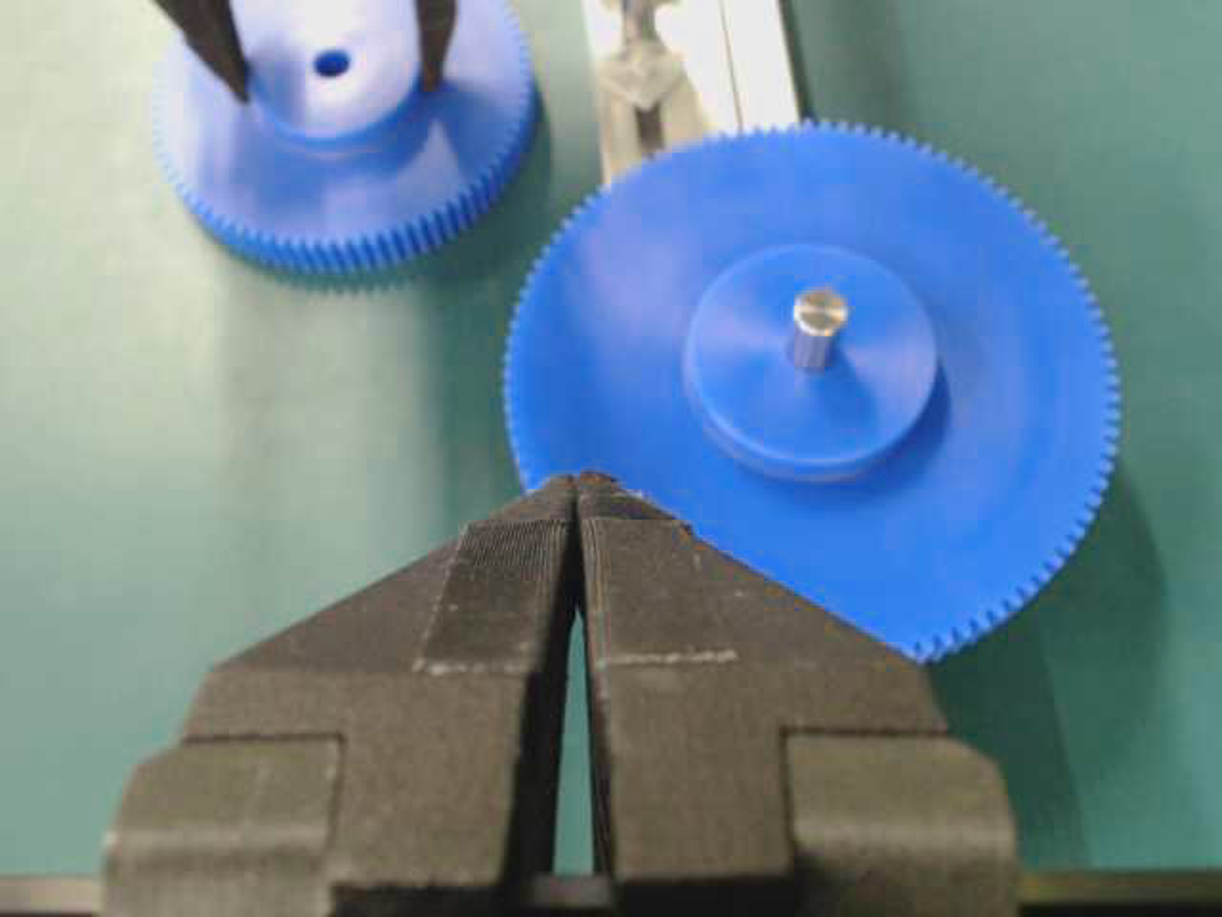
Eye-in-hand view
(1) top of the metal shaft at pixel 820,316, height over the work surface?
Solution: 8.2 cm
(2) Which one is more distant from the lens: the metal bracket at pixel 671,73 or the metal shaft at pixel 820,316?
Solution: The metal bracket
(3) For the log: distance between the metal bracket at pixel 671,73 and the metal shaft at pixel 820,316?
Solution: 13.1 cm
